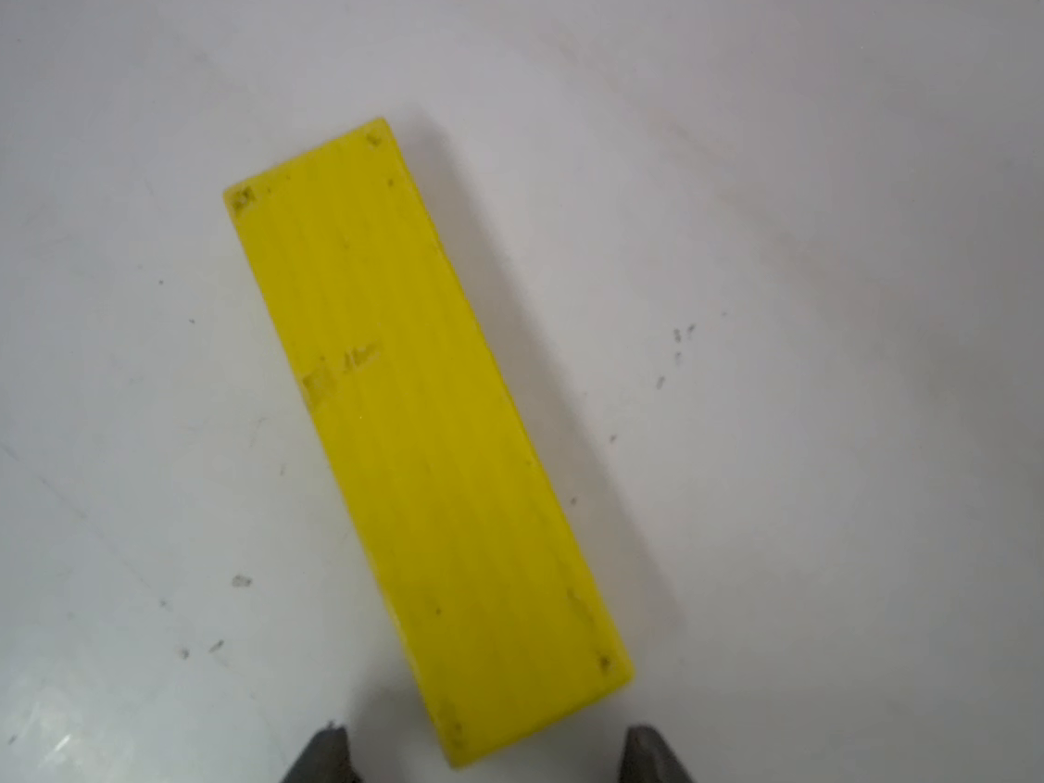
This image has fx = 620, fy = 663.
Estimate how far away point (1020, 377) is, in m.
0.104
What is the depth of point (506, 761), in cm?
9.8
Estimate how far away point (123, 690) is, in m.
0.099
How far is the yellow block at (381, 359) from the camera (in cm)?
8.4
